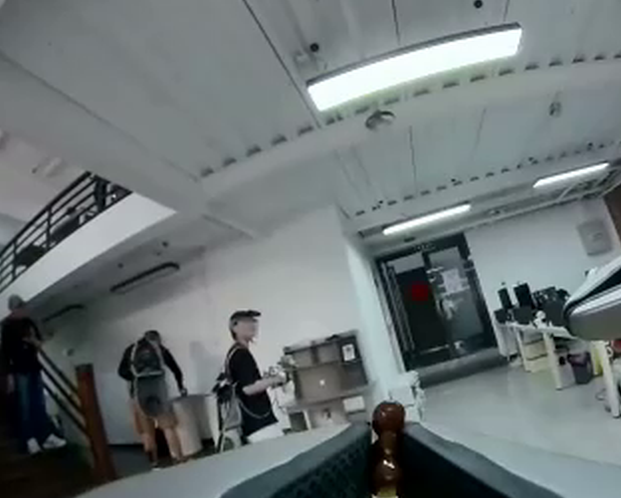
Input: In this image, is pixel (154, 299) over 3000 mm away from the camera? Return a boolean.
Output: True
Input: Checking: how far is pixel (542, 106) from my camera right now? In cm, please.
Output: 223.5 cm.
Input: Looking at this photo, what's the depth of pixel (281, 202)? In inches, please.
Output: Somewhere near 133.4 in.
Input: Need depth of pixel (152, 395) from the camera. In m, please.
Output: Around 2.970 m.
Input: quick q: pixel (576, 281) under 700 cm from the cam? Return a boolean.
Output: True
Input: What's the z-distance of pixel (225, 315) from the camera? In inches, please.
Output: Depth: 139.0 in.
